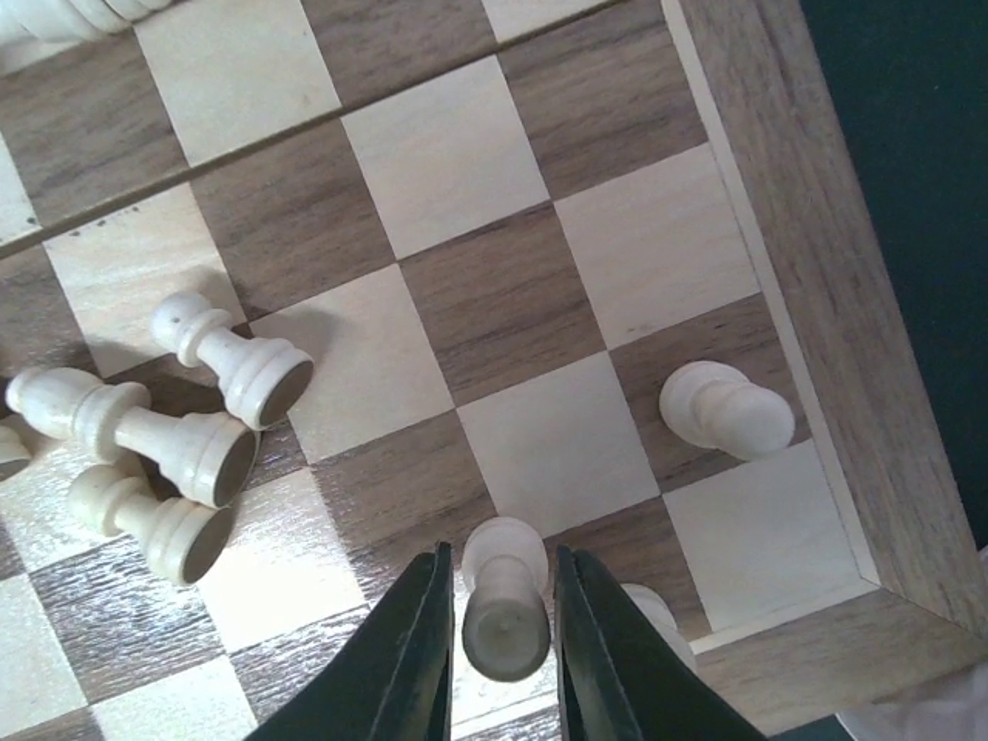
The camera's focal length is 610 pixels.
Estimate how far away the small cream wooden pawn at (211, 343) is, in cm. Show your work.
Real size ≈ 2.8 cm
Opposite edges: (159, 307), (295, 402)
Size in pixels = √((295 − 159)² + (402 − 307)²) = 166 px
Distance = focal length × real size / size in pixels = 610 × 2.8 / 166 = 10.3 cm
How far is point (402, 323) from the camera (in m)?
0.113
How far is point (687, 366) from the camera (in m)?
0.112
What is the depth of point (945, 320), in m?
0.136
